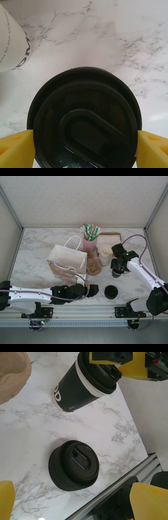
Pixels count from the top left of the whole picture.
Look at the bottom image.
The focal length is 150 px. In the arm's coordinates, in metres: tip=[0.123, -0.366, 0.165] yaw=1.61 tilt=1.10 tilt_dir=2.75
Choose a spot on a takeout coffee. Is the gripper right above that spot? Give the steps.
Takeout coffee: at (75, 386)
Going straight down, the gripper lands at: (1, 500)
Error right in the image ≈ 0.061 m
Error up in the image ≈ 0.186 m
Image right, in the arm's axes = (cos(yaw), sin(yaw)) = (cos(1.61), sin(1.61)) = (-0.039, 0.999)
Image up, in the arm's axes = (-sin(yaw), cos(yaw)) = (-0.999, -0.039)
Move = error right × image right + error up × image up = 0.061 × (-0.039, 0.999) + 0.186 × (-0.999, -0.039) = (-0.188, 0.054) m
Target = tip + move = (0.123, -0.366) + (-0.188, 0.054) = (-0.065, -0.312) m
Length of the move = √((-0.188)² + 0.054²) = 0.196 m
Lined up (within 0.02 m)? 0.196 ≥ 0.02, so no
